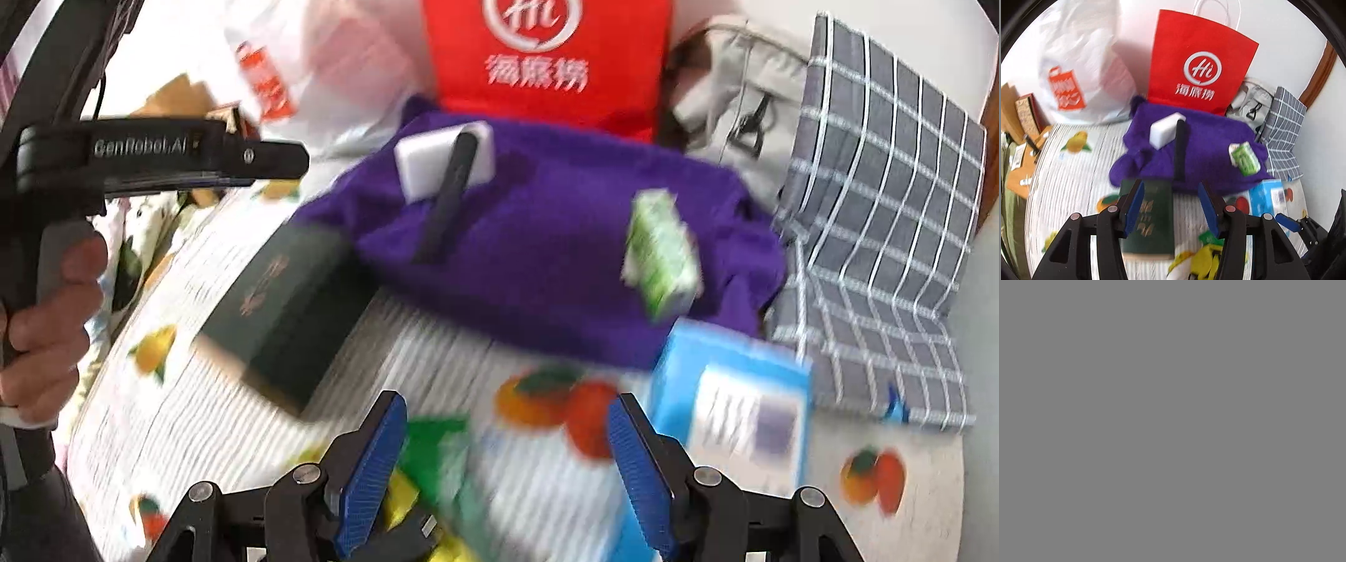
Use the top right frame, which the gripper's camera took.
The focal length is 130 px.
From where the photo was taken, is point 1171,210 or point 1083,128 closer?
point 1171,210

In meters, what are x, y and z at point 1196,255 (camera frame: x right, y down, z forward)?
(0.043, 0.179, 0.169)

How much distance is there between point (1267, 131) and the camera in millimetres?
313

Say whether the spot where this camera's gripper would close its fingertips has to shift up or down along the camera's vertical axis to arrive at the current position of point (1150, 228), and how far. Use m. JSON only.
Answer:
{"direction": "down", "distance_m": 0.067}

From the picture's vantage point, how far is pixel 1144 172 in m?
0.250

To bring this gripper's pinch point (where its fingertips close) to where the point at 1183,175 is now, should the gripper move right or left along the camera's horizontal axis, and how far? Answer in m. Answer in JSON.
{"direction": "right", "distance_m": 0.025}

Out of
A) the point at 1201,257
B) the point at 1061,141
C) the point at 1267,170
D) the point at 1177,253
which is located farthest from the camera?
the point at 1267,170

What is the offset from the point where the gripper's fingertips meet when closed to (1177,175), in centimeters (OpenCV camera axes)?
(1.2, 1.5, 12.7)

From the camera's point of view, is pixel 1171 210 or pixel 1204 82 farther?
pixel 1204 82

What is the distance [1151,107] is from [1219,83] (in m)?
0.177

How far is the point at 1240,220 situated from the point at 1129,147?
21.2cm

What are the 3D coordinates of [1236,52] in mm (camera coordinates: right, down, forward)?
(141, -212, 203)

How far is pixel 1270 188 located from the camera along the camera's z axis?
0.737 ft

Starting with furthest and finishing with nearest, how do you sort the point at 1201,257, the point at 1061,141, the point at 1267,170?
the point at 1267,170
the point at 1061,141
the point at 1201,257

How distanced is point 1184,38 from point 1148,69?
0.180 meters

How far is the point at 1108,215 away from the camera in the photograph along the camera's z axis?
0.068 meters

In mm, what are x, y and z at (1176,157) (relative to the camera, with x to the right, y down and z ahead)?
(11, 15, 268)

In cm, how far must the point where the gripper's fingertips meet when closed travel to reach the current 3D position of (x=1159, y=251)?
9.8

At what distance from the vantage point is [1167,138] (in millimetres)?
279

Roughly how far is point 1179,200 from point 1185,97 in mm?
240

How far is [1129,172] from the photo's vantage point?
21.8 cm

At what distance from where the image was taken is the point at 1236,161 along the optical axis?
11.95 inches

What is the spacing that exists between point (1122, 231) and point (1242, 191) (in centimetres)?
27.9

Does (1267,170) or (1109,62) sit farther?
(1267,170)

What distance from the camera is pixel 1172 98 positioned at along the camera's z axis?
0.315 metres

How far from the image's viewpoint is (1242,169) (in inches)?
11.41

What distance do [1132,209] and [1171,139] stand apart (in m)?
0.219
